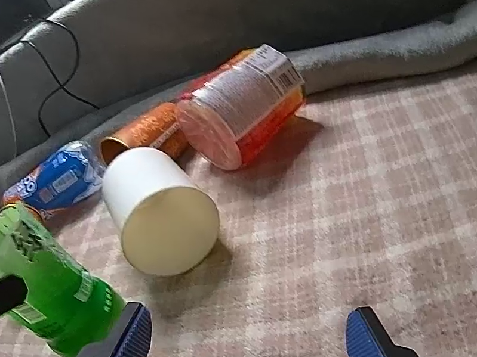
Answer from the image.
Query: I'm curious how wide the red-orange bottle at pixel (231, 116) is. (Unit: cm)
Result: Looks like 7.4 cm.
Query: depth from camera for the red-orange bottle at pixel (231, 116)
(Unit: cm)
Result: I'd say 28.0 cm.
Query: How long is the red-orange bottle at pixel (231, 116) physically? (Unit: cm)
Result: That's around 11.7 cm.
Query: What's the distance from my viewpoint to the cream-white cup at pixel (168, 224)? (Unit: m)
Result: 0.249 m.
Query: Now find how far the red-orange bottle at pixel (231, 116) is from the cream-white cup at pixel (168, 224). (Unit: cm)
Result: About 9.9 cm apart.
